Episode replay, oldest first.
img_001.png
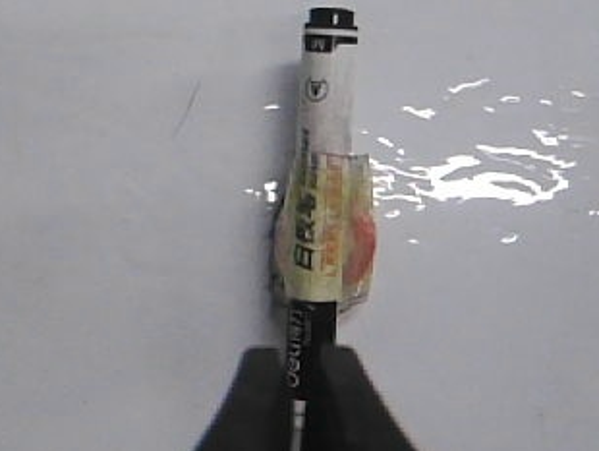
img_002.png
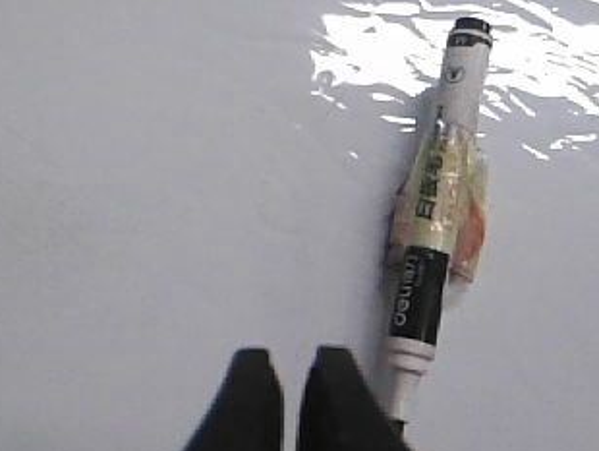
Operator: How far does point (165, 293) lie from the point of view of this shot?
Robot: 30.6cm
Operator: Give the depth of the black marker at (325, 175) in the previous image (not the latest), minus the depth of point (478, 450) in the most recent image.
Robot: -5.0cm
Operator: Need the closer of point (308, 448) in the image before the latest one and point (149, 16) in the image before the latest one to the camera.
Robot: point (308, 448) in the image before the latest one
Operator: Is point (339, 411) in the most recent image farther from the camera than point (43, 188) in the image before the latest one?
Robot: no
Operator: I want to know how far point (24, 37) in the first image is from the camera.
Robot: 26.9cm
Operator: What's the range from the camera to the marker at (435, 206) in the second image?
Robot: 29.5cm
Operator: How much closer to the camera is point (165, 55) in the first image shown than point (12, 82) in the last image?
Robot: 4.6cm
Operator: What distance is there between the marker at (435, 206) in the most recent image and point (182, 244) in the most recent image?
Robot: 8.3cm
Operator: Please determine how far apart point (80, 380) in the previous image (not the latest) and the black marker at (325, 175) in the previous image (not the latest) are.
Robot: 9.4cm
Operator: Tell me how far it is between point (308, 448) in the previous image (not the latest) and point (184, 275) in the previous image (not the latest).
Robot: 18.4cm
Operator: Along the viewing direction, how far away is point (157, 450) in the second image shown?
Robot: 29.2cm
